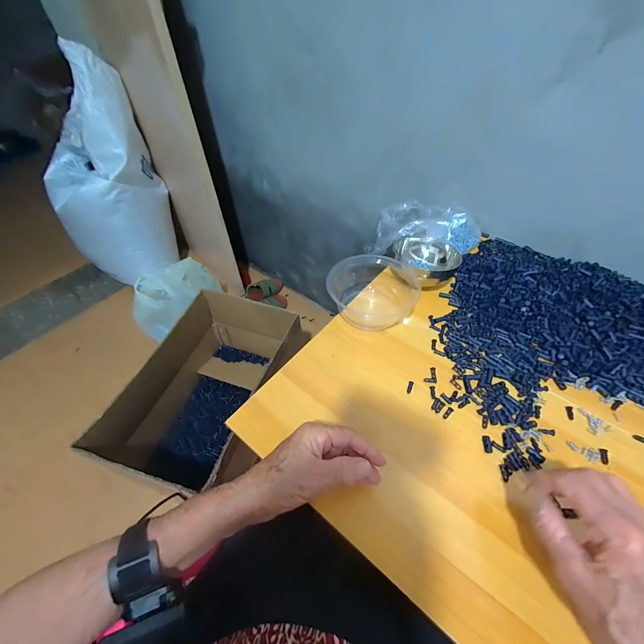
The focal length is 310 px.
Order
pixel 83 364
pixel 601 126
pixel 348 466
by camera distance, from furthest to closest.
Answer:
pixel 83 364
pixel 601 126
pixel 348 466

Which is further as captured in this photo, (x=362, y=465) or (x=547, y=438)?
(x=547, y=438)

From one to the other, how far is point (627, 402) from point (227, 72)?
1.038 metres

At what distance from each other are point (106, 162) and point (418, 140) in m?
0.908

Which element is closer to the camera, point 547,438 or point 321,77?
point 547,438

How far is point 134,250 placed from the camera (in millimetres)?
1170

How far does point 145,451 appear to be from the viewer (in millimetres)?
794

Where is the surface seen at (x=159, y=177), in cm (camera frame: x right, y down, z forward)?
(-57.3, -51.0, 108.0)

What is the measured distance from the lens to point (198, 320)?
83.2 cm

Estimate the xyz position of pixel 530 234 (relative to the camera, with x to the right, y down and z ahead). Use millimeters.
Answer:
(423, -178, 622)

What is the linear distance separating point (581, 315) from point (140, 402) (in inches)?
34.42

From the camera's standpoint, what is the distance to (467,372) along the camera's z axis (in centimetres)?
42.1

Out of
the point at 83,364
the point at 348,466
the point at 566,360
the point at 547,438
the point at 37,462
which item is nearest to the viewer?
the point at 348,466

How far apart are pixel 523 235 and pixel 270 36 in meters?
0.669

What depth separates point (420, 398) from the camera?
0.397 meters

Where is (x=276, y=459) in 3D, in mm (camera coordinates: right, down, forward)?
(-41, 125, 278)

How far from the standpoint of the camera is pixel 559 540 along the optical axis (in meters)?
0.240

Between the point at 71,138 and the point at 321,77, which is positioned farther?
the point at 71,138

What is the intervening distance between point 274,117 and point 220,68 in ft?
0.629

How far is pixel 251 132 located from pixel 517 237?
0.722 m

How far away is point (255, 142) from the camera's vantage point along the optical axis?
858 mm

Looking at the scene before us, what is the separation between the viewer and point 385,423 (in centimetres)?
38.2

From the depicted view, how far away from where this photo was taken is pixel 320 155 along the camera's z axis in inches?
30.33
